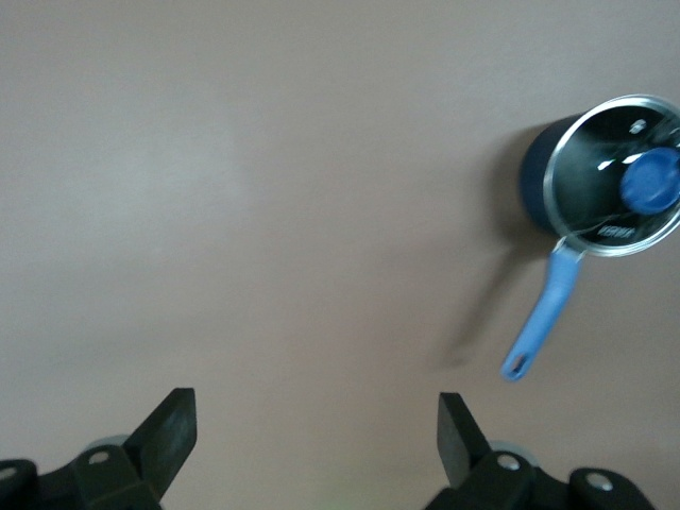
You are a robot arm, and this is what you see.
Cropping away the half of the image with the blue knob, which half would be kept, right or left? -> Left
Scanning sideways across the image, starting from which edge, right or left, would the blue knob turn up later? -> Left
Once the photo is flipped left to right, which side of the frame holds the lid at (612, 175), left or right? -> Left
